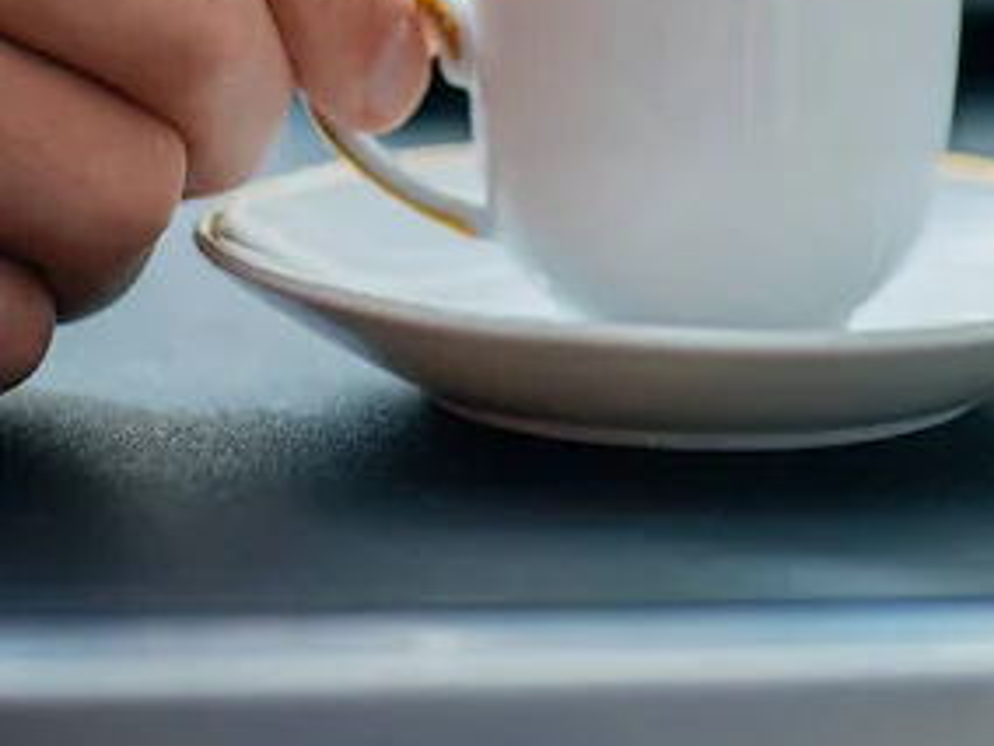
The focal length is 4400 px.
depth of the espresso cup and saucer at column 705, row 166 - 50.7 cm
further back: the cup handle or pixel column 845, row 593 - the cup handle
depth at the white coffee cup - 50.3 cm
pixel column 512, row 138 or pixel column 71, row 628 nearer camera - pixel column 71, row 628
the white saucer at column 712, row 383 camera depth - 46.5 cm
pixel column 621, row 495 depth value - 46.2 cm
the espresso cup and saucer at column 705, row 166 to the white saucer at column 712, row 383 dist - 4.6 cm
